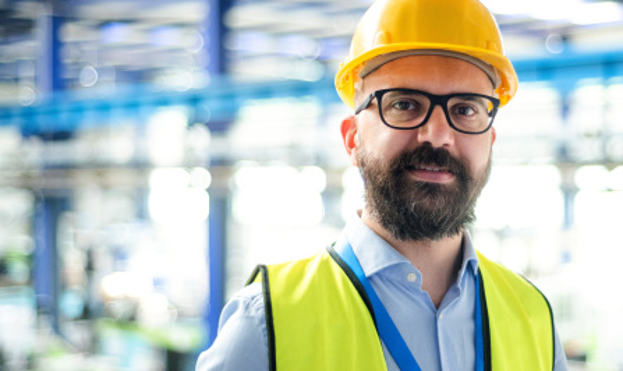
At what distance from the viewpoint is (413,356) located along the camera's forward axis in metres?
1.42

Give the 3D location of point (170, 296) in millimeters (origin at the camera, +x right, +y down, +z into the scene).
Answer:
(-3208, 2533, 16586)

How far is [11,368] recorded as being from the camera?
950 centimetres

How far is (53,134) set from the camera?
1112 cm

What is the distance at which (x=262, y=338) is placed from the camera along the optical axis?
1349 mm

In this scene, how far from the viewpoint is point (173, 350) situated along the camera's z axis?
990 cm

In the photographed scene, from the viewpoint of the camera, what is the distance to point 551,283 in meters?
10.3

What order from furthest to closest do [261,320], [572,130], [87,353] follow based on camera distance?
[87,353] → [572,130] → [261,320]

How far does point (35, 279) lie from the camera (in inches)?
502

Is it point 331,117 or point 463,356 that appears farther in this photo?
point 331,117

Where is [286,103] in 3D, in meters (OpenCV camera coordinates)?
(-0.22, -0.73, 6.47)

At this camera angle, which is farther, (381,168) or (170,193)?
(170,193)

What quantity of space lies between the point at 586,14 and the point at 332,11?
4.40 meters

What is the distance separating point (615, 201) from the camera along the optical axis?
14.9 meters

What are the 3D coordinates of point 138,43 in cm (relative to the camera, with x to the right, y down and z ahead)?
(-395, -324, 1670)

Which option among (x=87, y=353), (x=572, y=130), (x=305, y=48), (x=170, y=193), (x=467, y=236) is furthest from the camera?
(x=170, y=193)

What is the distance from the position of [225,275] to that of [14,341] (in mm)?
3615

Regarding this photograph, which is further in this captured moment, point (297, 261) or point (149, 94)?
point (149, 94)

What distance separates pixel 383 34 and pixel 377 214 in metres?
0.42

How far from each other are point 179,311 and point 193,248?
6.77 m

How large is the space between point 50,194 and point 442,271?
10.7 m

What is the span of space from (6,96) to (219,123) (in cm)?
1583

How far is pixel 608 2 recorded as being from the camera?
425 inches
